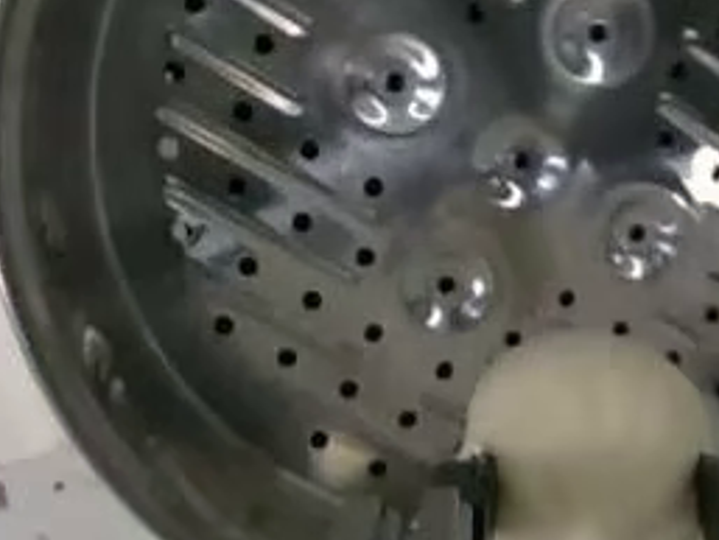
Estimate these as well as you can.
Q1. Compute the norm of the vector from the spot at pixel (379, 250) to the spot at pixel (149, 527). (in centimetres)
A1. 11.7

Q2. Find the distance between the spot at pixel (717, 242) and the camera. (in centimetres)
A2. 33.2

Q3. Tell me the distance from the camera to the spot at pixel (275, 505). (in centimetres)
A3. 33.0

